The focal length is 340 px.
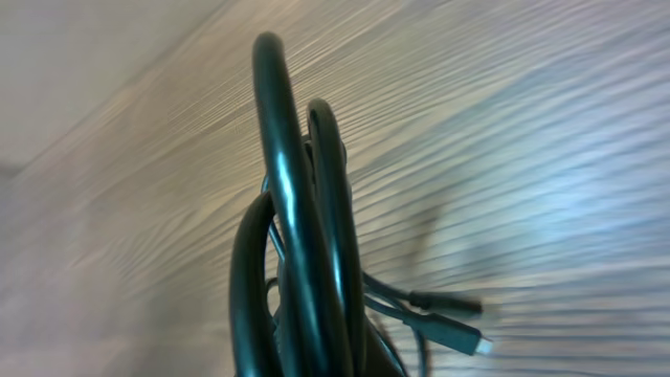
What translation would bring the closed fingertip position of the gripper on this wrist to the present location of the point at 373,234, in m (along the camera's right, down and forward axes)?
(0.030, 0.000, 0.155)

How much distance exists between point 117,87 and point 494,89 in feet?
1.838

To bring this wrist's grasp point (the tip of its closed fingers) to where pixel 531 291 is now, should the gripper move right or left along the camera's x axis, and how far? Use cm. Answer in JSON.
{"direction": "right", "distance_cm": 11.2}

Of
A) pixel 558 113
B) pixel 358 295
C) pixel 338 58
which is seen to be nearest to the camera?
pixel 358 295

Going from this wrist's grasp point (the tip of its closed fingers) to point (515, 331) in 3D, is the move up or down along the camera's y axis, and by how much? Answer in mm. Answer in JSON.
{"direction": "down", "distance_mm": 46}

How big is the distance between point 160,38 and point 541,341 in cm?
53.3

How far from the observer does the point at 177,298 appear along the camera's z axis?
35.9 centimetres

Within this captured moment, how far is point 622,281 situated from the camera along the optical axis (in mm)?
169

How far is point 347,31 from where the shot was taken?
11.91 inches

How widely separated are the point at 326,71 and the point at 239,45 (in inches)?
5.61

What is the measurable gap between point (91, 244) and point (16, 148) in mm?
362

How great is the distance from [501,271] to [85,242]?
56.4 centimetres

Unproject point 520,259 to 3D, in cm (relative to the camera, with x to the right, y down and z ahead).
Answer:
(10.9, 4.2, 19.5)

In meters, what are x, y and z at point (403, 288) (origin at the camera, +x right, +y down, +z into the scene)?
(0.048, 0.069, 0.229)

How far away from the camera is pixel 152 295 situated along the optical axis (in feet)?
1.262

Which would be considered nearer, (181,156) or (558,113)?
(558,113)

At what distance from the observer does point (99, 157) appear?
53.9 centimetres

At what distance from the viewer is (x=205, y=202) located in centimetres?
36.5

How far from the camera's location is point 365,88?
0.916 ft

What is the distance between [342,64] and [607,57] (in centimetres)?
18.5

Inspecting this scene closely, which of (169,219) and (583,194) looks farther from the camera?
(169,219)

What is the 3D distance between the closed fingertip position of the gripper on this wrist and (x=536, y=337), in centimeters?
15.1

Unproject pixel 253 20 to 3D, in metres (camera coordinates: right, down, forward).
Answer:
(-0.089, -0.189, 0.383)

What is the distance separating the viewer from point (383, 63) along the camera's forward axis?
274 mm

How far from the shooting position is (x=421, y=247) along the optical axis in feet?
0.748

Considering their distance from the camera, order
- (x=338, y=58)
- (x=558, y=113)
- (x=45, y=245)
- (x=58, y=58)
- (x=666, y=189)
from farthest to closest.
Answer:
(x=45, y=245), (x=58, y=58), (x=338, y=58), (x=558, y=113), (x=666, y=189)

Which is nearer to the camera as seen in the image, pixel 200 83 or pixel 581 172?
pixel 581 172
